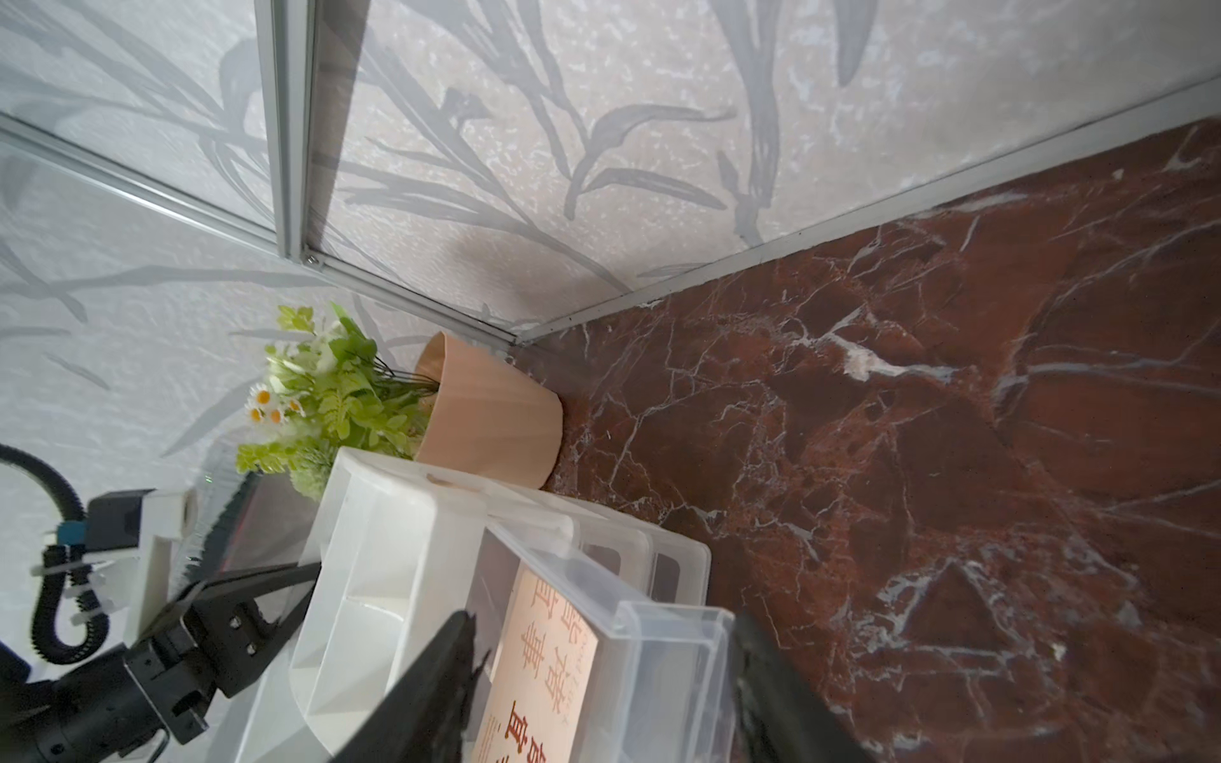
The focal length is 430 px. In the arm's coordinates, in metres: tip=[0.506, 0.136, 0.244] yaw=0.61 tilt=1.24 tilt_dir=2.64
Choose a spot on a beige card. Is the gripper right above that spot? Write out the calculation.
Beige card: at (549, 642)
Where the gripper would land: (968, 655)
Gap right in the image ≈ -0.165 m
Gap up in the image ≈ 0.005 m
Image right, in the arm's axes = (cos(yaw), sin(yaw)) = (cos(0.61), sin(0.61)) = (0.820, 0.573)
Image up, in the arm's axes = (-sin(yaw), cos(yaw)) = (-0.573, 0.820)
Move = gap right * image right + gap up * image up = -0.165 * (0.820, 0.573) + 0.005 * (-0.573, 0.820) = (-0.138, -0.090) m
Goal = tip + move = (0.506, 0.136) + (-0.138, -0.090) = (0.368, 0.046) m
Length of the move = sqrt((-0.138)^2 + (-0.090)^2) = 0.165 m
Lined up (within 0.02 m)? 0.165 >= 0.02, so no
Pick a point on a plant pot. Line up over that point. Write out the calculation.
Plant pot: at (493, 430)
Where the gripper would land: (968, 655)
Gap right in the image ≈ -0.364 m
Gap up in the image ≈ 0.221 m
Image right, in the arm's axes = (cos(yaw), sin(yaw)) = (cos(0.61), sin(0.61)) = (0.820, 0.573)
Image up, in the arm's axes = (-sin(yaw), cos(yaw)) = (-0.573, 0.820)
Move = gap right * image right + gap up * image up = -0.364 * (0.820, 0.573) + 0.221 * (-0.573, 0.820) = (-0.425, -0.027) m
Goal = tip + move = (0.506, 0.136) + (-0.425, -0.027) = (0.081, 0.109) m
Length of the move = sqrt((-0.425)^2 + (-0.027)^2) = 0.426 m
Lined up already (within 0.02 m)? 0.426 >= 0.02, so no
